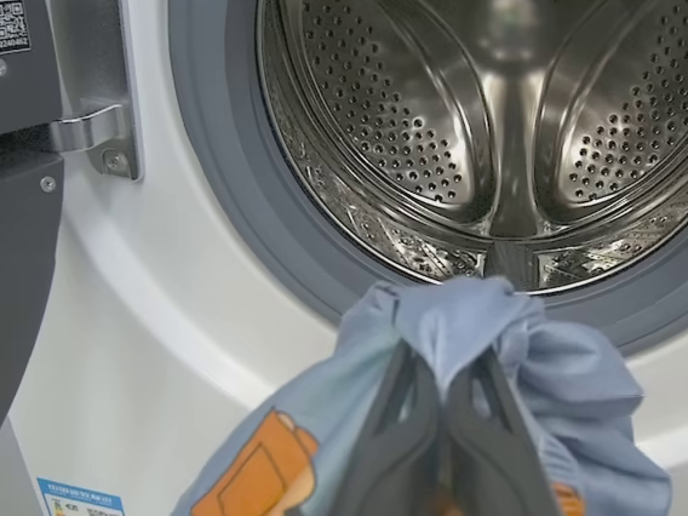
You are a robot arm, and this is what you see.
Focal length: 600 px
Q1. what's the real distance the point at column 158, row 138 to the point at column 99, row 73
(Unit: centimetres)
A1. approx 4.1 centimetres

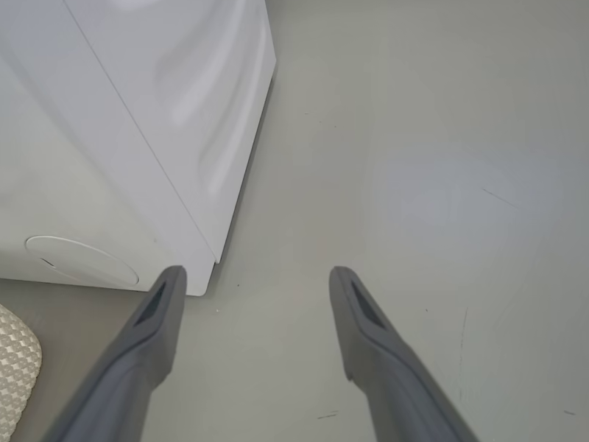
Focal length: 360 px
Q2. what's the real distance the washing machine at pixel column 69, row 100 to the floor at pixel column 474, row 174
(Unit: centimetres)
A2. approx 38.8 centimetres

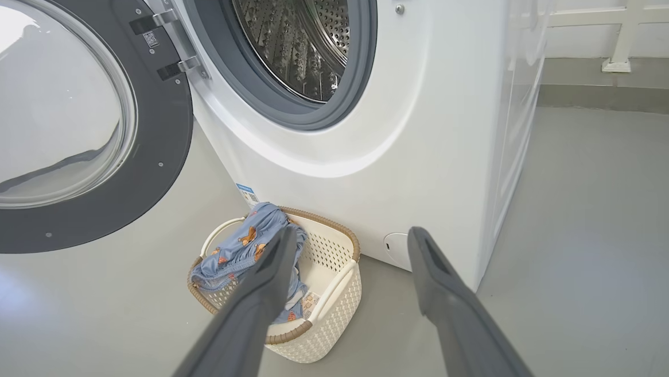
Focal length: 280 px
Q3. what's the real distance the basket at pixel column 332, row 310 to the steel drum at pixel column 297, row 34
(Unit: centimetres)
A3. approx 51.8 centimetres

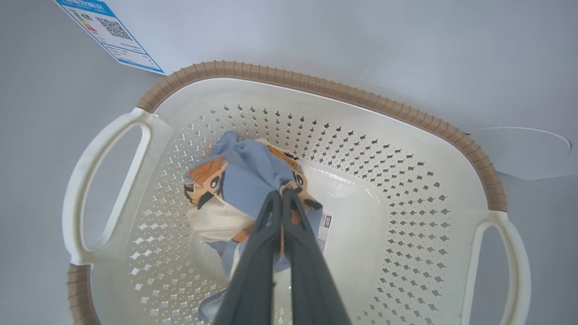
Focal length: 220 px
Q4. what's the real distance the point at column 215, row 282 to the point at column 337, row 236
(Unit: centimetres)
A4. approx 15.1 centimetres

